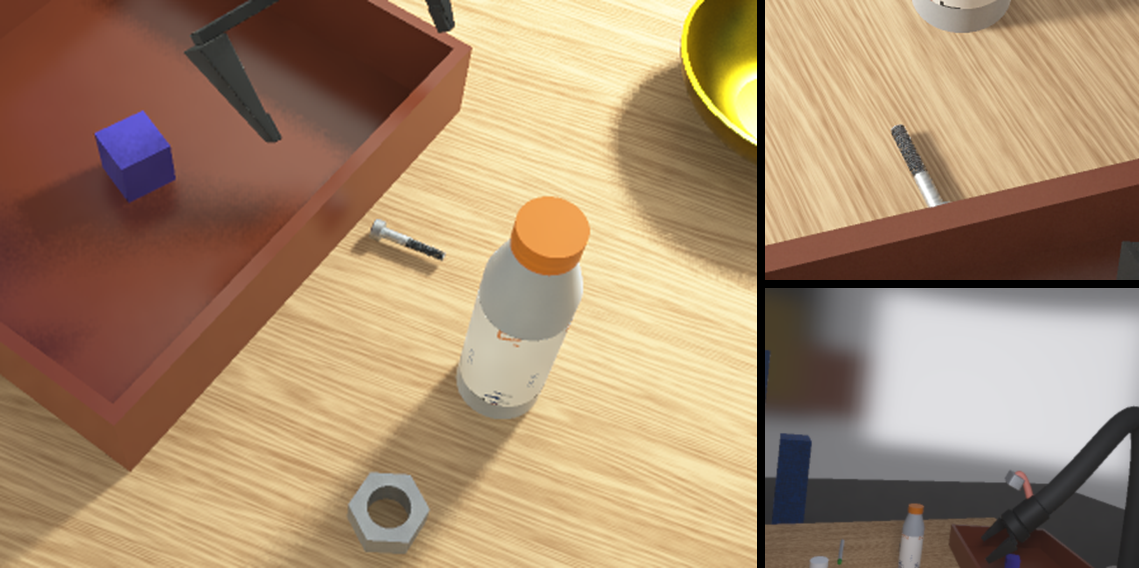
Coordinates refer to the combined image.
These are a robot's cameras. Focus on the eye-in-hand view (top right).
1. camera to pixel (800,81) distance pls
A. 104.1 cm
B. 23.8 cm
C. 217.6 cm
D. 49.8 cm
B
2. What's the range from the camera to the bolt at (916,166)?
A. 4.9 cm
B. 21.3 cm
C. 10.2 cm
B
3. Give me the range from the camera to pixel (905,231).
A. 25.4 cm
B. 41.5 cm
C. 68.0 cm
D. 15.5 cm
D
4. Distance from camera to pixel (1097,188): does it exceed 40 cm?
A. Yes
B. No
B
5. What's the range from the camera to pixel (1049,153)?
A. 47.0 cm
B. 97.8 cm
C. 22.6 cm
C
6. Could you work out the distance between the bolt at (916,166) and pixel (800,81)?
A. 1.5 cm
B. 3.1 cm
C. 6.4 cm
C
